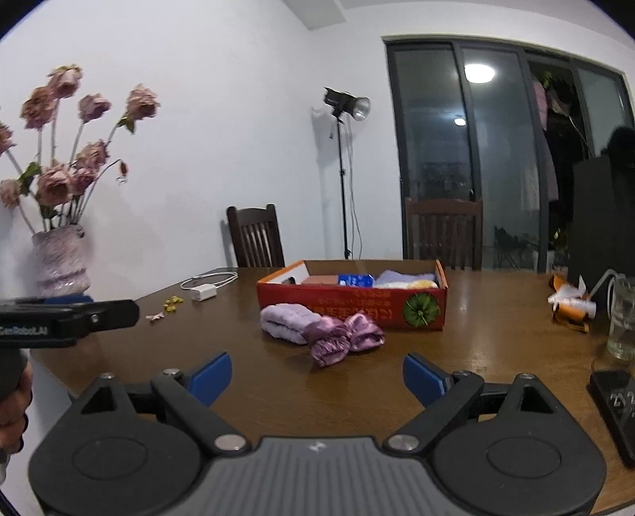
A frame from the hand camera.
lens-to-point at x=470, y=92 distance (feet): 5.4
the point at x=383, y=251 depth (feet): 7.0
the point at x=445, y=325 depth from viewpoint (feet): 1.5
